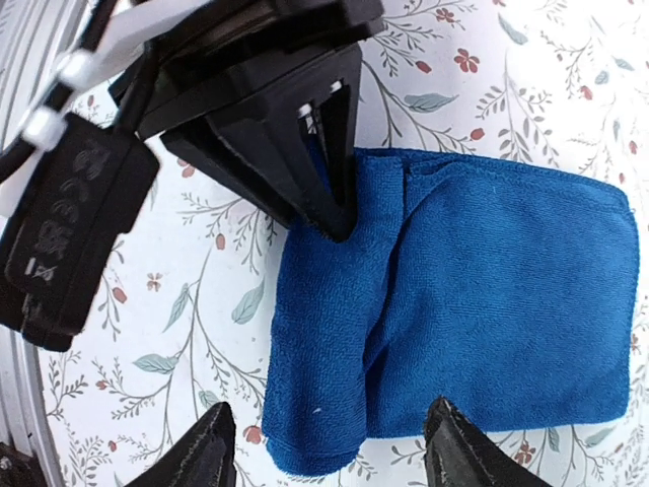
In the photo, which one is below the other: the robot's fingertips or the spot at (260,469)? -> The spot at (260,469).
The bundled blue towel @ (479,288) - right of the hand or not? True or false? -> True.
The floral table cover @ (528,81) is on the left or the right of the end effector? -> Right.
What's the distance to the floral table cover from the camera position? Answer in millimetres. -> 174 mm.
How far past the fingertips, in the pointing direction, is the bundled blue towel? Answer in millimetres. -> 69 mm.
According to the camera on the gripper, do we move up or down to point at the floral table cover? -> Up.
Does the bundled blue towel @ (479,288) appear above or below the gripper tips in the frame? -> Above.
